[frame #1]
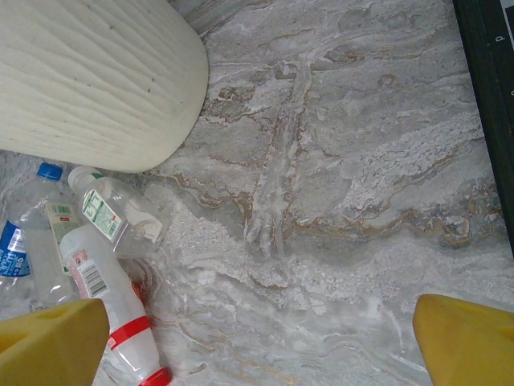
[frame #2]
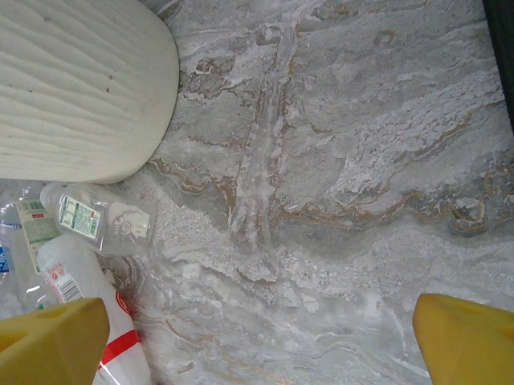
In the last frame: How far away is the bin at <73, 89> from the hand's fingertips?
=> 10.1 inches
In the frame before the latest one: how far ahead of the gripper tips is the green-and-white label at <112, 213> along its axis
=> 9.1 inches
